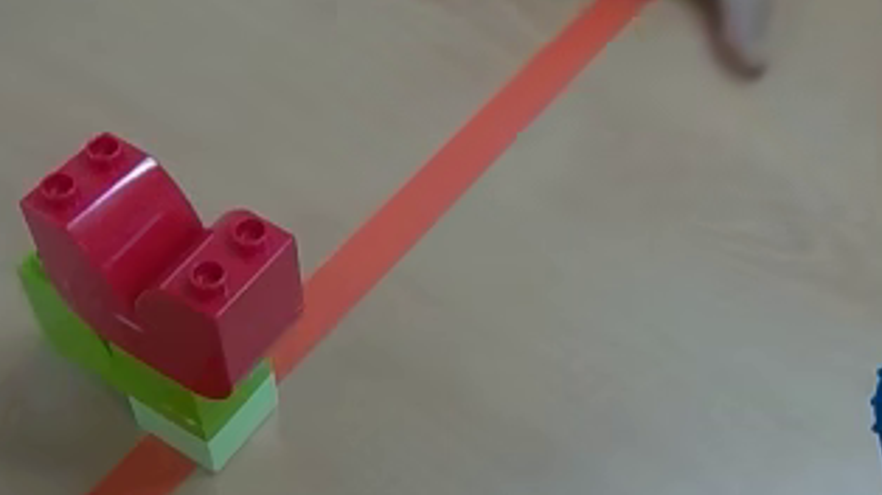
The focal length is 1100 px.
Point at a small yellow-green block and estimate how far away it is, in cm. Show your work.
Location: (71, 336)
Opposite edges: (19, 270), (109, 382)
Size in pixels = sqrt((109 - 19)**2 + (382 - 270)**2) = 144 px
Actual size ~ 4.3 cm
Distance = focal length * actual size / size in pixels = 1100 * 4.3 / 144 = 32.8 cm
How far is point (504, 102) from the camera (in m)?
0.45
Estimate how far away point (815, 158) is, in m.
0.46
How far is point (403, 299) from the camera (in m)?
0.40
